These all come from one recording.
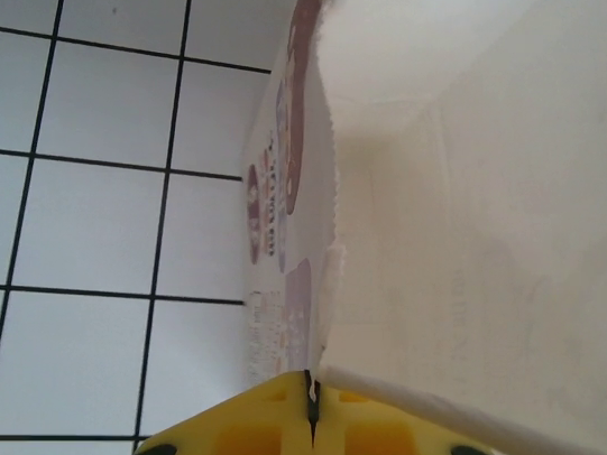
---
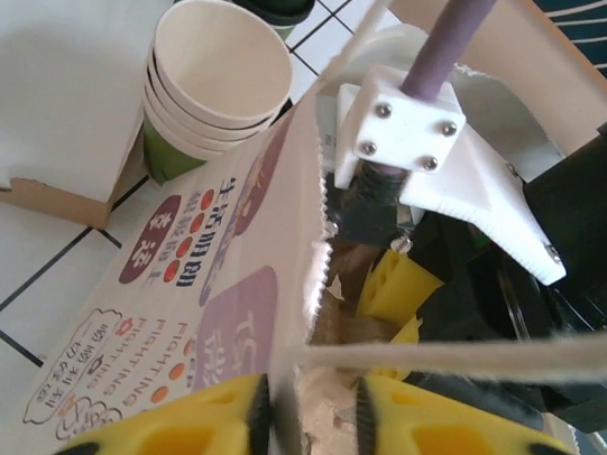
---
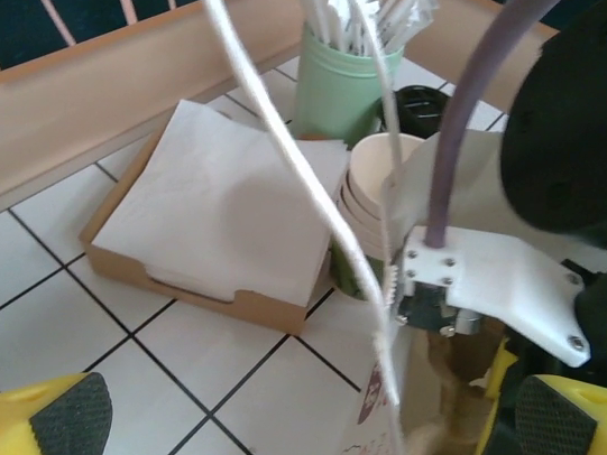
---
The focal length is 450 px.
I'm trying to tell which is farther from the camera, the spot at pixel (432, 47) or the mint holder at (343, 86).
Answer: the spot at pixel (432, 47)
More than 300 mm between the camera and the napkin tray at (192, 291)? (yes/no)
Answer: yes
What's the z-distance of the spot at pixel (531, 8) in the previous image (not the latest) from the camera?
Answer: 586 mm
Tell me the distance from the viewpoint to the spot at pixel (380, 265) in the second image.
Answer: 196 mm
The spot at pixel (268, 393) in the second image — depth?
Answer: 94 mm
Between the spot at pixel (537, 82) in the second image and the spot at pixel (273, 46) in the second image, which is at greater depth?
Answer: the spot at pixel (537, 82) in the second image
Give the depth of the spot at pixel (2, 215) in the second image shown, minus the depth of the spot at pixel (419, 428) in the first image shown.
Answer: 262 mm
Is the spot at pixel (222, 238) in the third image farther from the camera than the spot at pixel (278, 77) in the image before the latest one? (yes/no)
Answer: yes
